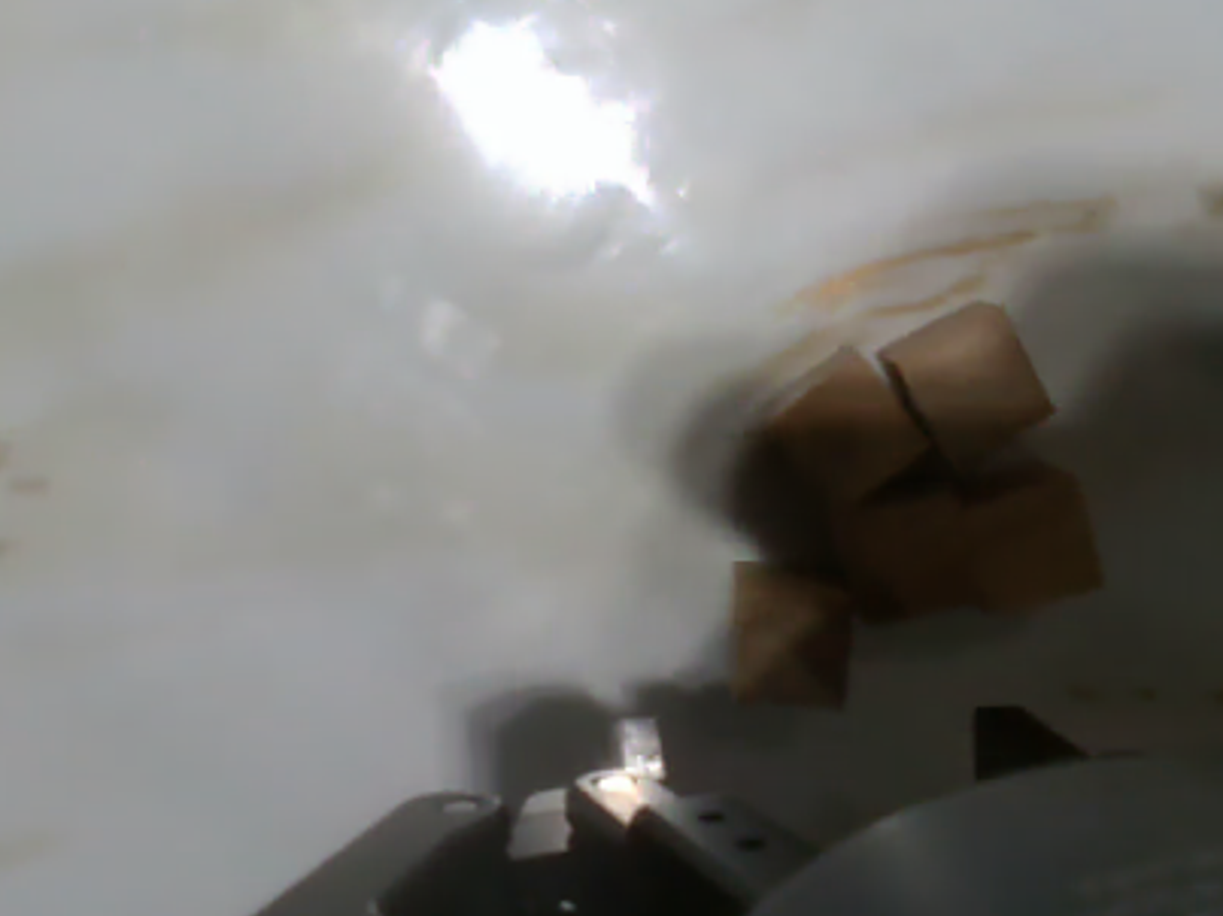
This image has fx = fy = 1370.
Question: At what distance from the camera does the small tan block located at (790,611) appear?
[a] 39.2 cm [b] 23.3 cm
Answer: [b]

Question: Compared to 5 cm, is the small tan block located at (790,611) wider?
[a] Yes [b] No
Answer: [b]

